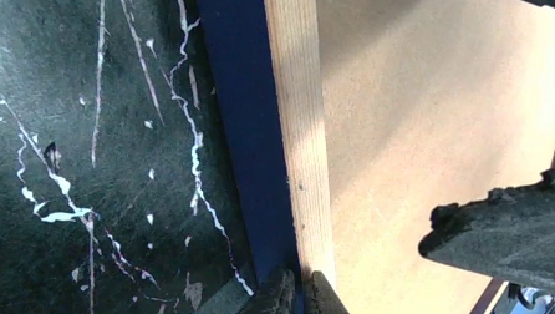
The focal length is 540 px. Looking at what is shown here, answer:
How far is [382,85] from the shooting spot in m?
0.171

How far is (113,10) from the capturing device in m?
0.098

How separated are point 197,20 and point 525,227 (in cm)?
7.5

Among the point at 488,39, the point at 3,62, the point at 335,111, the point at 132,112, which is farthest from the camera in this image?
the point at 488,39

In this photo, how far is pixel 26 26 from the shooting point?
87mm

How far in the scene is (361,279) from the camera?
207mm

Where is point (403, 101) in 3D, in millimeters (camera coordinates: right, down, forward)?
(44, -19, 185)

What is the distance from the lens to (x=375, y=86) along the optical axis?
0.167 meters

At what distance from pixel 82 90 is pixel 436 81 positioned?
0.139m

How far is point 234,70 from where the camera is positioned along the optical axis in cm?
11.7

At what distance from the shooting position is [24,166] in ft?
0.307

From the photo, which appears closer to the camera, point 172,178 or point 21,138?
point 21,138

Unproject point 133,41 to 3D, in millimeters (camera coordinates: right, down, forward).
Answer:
(-26, -21, 103)

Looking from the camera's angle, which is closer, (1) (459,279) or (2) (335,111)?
(2) (335,111)

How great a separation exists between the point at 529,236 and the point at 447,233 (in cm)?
1.1

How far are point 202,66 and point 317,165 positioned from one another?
35 mm

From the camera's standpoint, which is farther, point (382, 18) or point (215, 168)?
point (382, 18)

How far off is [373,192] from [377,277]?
0.048m

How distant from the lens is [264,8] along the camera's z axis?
0.340 ft

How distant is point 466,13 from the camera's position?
199 mm

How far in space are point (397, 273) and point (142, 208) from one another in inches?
5.93

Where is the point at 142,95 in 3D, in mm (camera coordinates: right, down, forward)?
(-26, -12, 108)

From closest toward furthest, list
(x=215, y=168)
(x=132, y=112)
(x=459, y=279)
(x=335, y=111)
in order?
(x=132, y=112) → (x=215, y=168) → (x=335, y=111) → (x=459, y=279)
